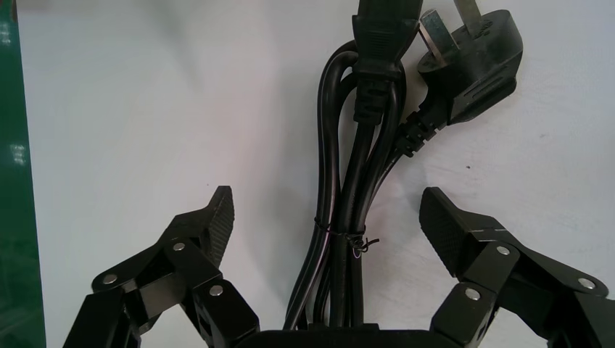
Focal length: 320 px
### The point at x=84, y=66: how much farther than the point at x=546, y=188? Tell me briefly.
Roughly 0.088 meters farther from the camera.

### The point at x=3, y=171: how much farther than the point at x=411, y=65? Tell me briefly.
Roughly 0.143 meters farther from the camera.

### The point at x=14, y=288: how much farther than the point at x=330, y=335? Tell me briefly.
Roughly 0.259 meters farther from the camera.

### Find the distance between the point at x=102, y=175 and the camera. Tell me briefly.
0.244 meters.

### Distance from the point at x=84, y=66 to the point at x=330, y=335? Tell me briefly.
Around 0.257 meters.

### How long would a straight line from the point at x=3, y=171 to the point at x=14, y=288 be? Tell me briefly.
My estimate is 0.131 meters.

